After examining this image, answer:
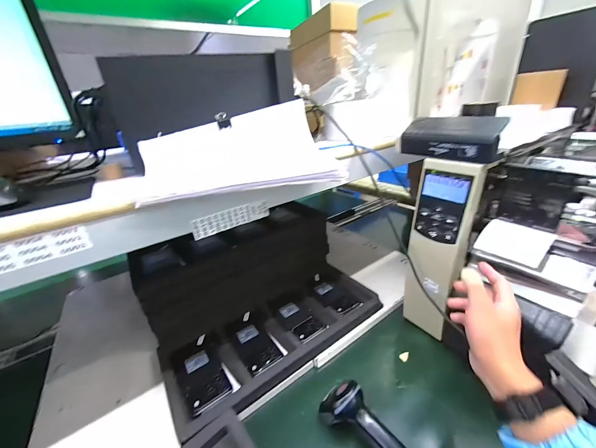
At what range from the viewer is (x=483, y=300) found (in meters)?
0.337

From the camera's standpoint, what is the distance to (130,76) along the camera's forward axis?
1.287ft

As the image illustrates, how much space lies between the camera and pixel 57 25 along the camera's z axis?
959 mm

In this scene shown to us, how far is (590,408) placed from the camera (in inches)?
10.54

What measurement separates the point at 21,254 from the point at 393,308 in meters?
0.665

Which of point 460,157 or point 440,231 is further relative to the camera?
point 440,231

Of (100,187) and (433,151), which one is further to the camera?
(433,151)

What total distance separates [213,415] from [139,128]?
0.484 meters

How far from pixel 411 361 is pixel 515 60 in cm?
78.5

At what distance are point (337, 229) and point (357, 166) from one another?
55.5 centimetres

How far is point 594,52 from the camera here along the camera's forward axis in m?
0.552

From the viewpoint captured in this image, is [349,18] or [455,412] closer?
[455,412]

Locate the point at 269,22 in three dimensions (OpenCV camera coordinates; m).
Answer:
(-0.245, -1.710, 2.164)

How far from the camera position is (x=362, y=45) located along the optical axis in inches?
30.62

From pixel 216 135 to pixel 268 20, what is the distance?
2319 mm

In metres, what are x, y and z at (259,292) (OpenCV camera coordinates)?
(-0.099, 0.174, 0.651)

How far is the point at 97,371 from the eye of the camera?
0.547m

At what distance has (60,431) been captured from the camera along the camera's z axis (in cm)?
47.9

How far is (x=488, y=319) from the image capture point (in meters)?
0.324

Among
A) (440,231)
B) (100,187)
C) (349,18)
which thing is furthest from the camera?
(349,18)

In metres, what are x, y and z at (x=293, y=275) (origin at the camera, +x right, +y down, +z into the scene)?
(-0.013, 0.137, 0.683)

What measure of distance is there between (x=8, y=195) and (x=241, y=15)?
2.322 m

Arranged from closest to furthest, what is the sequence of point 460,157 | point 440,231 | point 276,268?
point 460,157 → point 440,231 → point 276,268
